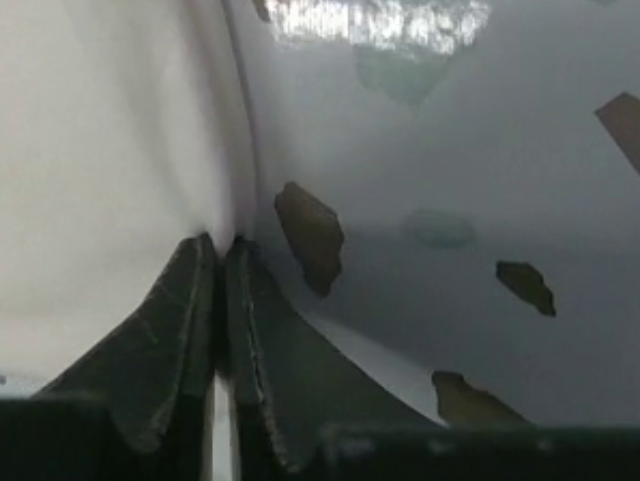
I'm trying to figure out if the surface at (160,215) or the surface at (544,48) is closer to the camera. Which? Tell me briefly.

Closer: the surface at (544,48)

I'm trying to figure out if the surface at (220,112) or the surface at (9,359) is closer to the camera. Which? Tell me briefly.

Closer: the surface at (220,112)

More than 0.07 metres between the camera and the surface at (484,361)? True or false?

true

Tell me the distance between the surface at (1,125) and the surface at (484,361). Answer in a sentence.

My estimate is 0.097 metres.

